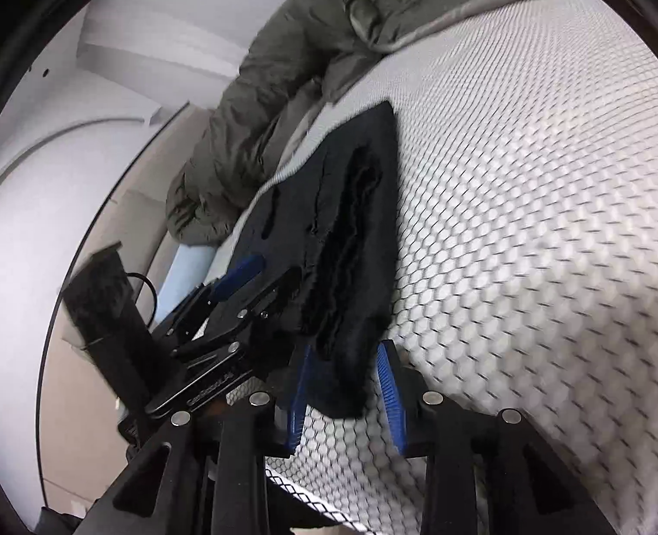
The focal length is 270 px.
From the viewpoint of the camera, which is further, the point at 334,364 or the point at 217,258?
the point at 217,258

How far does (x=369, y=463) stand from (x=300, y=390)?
74mm

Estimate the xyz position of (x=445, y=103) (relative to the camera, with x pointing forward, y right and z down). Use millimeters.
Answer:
(206, 109, -161)

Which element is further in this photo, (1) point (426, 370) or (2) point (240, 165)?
(2) point (240, 165)

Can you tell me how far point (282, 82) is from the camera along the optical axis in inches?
25.27

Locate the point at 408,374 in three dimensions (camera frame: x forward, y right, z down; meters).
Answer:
(0.094, 0.030, 0.041)

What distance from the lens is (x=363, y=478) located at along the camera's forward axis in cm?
11.3

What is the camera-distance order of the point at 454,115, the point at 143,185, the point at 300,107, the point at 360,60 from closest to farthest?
the point at 454,115 → the point at 360,60 → the point at 300,107 → the point at 143,185

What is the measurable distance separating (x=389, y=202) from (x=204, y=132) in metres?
0.807

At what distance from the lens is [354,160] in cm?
22.1

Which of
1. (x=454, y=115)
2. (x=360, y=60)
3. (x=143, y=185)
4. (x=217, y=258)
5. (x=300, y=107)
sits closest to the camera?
(x=454, y=115)

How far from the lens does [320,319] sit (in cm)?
16.9

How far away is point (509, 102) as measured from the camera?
14.1 centimetres

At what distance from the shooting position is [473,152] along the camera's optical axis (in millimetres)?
155

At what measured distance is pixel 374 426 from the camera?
127 millimetres

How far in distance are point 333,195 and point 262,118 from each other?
2.114 ft

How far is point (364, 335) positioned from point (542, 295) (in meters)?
0.098

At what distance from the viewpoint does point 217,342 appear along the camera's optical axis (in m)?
0.155

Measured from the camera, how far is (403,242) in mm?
178

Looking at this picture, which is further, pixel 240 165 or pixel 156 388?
pixel 240 165

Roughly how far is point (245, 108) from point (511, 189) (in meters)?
0.781

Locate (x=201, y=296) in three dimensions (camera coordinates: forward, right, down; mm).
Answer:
(213, -111, 24)

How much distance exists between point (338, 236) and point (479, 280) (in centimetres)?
10.2
